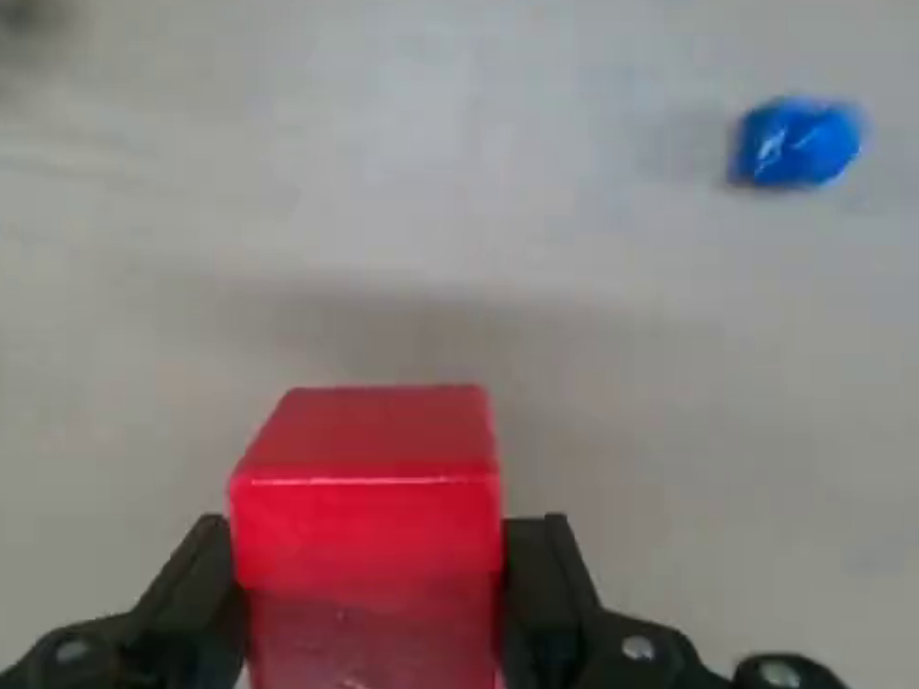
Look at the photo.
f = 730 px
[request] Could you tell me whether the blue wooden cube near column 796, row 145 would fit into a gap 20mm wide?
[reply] No
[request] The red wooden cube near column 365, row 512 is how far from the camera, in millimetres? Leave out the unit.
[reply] 118
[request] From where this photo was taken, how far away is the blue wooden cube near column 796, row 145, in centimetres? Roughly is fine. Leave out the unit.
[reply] 28
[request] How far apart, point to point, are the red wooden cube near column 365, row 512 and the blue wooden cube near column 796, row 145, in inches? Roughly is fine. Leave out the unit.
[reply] 10
